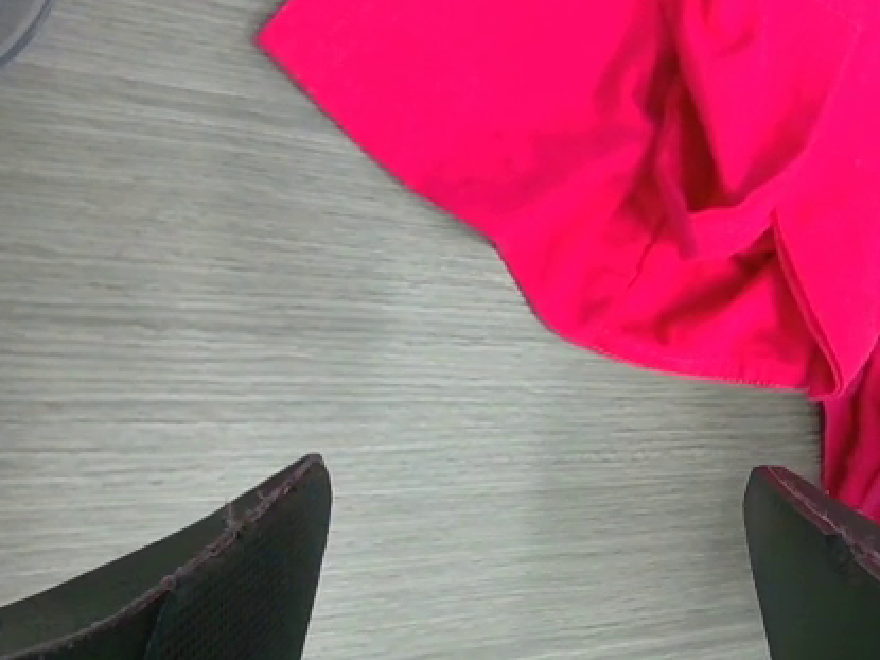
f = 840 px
Query: How far are the tips of the gripper jaws from the fabric @ 726,96? Tell me briefly.
Result: roughly 21.1 cm
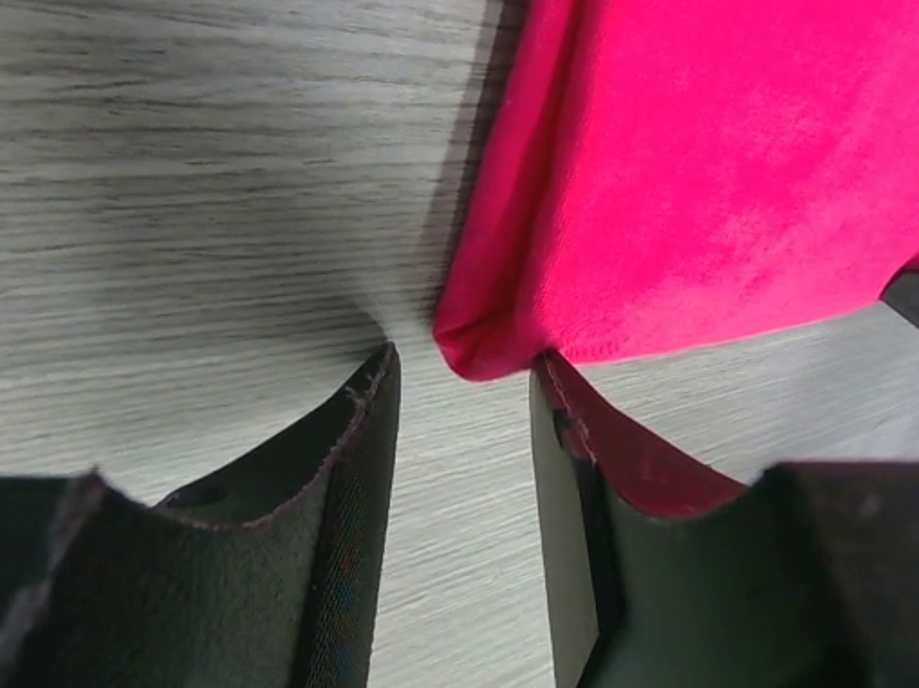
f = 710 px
Query: How far are the tips of the gripper jaws from the fabric @ 784,76? Tell me briefly.
Result: roughly 9.4 cm
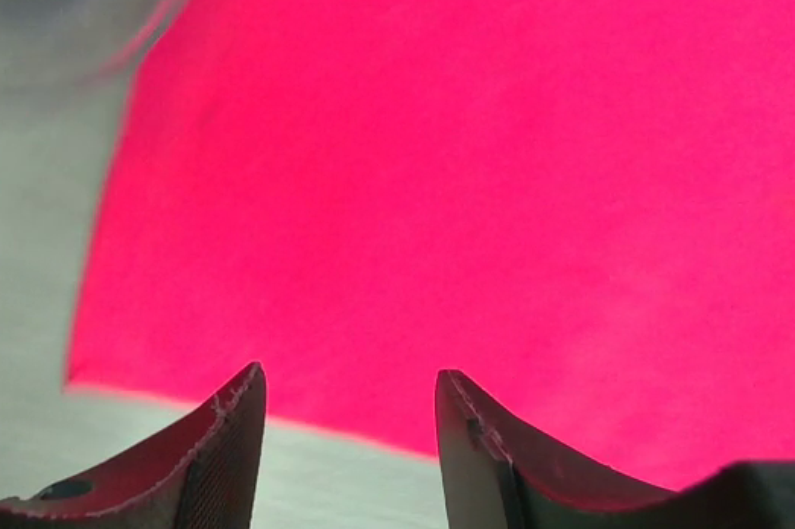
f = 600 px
Query: How far are the tips of the gripper jaws from the fabric @ 546,169? Tell me briefly.
Result: roughly 14.0 cm
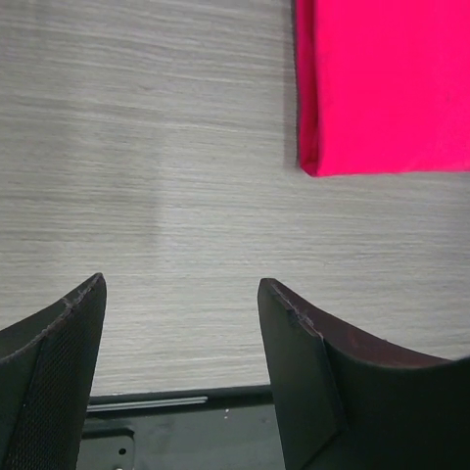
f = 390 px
Query: How far are the tips of the gripper jaws from the fabric @ 402,78? Tell me briefly.
Result: roughly 29.5 cm
